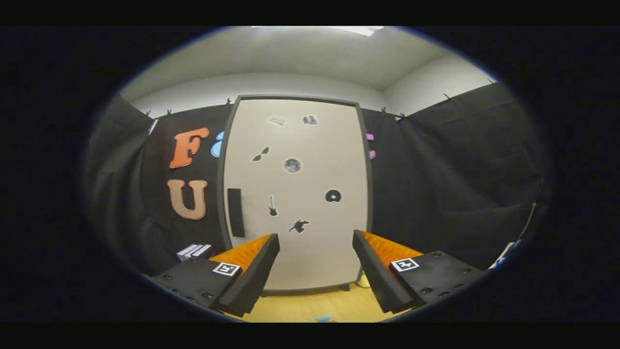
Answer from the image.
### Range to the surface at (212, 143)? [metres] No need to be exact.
0.83 metres

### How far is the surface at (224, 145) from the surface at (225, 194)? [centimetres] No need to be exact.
12 centimetres

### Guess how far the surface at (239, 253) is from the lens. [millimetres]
104 millimetres

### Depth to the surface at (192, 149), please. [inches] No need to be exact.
31 inches

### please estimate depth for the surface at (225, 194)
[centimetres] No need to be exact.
33 centimetres

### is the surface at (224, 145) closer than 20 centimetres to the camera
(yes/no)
no

